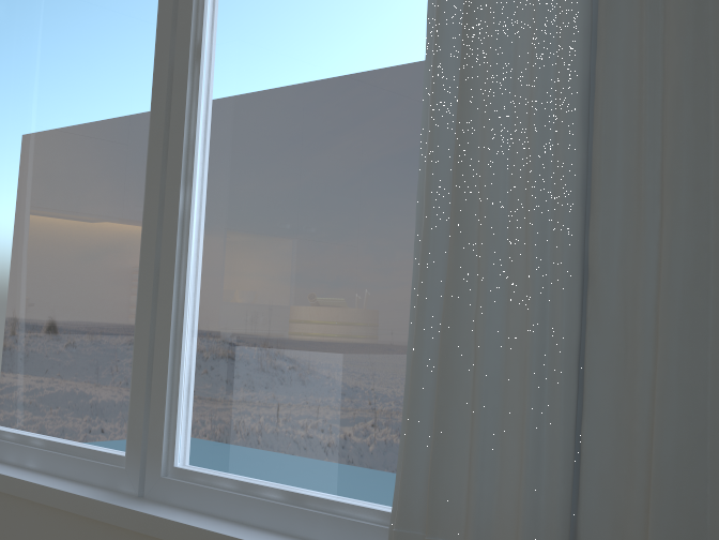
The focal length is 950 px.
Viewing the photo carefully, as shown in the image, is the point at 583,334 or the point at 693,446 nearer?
the point at 693,446

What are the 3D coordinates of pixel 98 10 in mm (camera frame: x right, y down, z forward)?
(-820, -815, 2908)

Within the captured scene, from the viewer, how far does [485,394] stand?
5.43ft

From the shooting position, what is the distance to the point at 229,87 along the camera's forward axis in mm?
2477

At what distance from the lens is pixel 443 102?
182 centimetres

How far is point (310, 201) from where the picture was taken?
2253 mm

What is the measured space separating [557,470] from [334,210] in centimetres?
88

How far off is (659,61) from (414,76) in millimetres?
652

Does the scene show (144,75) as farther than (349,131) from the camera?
Yes

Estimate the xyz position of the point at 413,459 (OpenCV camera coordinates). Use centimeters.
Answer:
(10, 34, 177)

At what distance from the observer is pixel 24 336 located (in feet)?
9.93

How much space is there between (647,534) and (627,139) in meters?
0.62

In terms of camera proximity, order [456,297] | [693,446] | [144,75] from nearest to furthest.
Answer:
[693,446]
[456,297]
[144,75]

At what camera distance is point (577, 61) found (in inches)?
63.2

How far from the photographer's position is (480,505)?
5.37ft

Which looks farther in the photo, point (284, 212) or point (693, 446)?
point (284, 212)

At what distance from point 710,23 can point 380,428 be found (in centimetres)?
106

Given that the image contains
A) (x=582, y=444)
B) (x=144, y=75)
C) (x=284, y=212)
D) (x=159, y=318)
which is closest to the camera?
(x=582, y=444)

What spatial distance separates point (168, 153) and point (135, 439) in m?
0.77

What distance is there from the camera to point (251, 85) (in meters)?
2.42

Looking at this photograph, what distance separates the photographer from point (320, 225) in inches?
87.6

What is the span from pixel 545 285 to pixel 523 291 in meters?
0.04

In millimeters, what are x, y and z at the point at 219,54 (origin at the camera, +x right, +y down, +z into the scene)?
(-377, -581, 2511)
